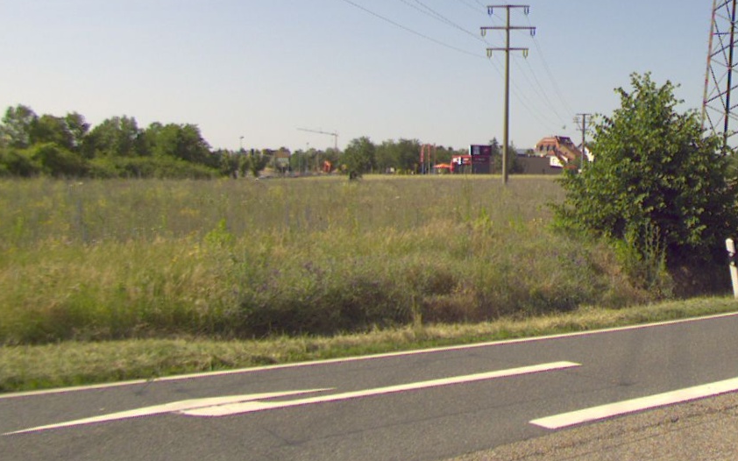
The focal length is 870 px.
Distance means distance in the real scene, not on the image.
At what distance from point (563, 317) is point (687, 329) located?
162cm

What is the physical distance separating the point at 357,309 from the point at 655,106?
29.0 ft

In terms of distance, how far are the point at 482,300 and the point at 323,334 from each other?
2844 mm

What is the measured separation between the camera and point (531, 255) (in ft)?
50.0

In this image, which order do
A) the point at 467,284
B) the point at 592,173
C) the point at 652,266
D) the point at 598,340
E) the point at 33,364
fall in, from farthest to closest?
the point at 592,173
the point at 652,266
the point at 467,284
the point at 598,340
the point at 33,364

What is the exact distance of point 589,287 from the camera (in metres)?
14.5

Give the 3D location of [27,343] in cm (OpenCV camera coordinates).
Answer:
(-335, 107, 956)

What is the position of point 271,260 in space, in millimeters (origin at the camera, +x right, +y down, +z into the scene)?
(-1283, 388, 12458)

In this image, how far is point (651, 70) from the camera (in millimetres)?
16846

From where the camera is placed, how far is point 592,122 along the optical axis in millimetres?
18035

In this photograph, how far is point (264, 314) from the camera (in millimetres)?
10976

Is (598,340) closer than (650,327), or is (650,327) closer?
(598,340)

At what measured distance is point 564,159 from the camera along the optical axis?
1837cm

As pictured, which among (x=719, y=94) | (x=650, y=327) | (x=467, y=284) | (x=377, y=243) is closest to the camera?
(x=650, y=327)

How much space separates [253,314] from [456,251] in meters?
4.69

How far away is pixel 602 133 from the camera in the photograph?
711 inches

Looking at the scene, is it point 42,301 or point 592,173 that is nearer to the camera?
point 42,301

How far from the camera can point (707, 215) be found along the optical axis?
1701 centimetres

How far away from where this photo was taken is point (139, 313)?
419 inches

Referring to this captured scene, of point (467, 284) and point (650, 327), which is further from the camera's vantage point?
point (467, 284)

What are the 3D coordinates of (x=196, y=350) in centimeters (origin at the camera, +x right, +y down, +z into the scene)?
(-168, 115, 930)

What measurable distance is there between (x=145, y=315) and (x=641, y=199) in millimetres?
9757

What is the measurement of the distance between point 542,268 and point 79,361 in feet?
26.7
